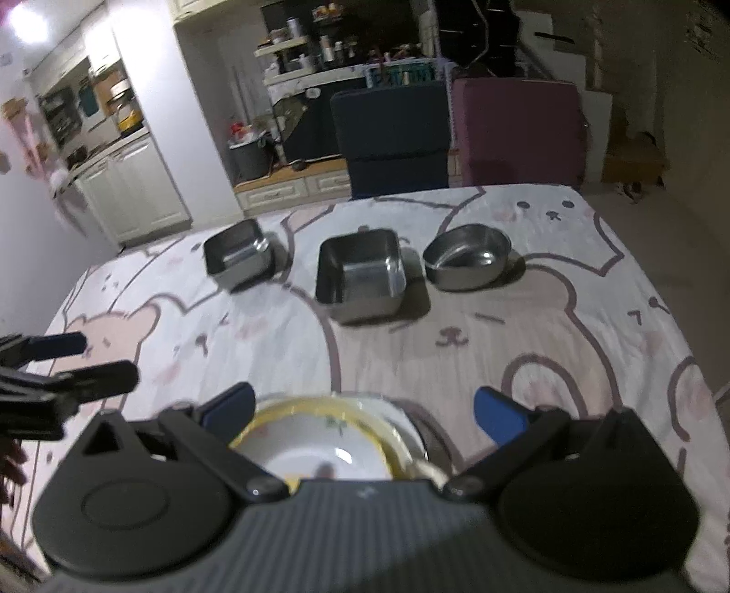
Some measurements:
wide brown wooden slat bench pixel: No wide brown wooden slat bench in view
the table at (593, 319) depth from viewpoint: 0.3 meters
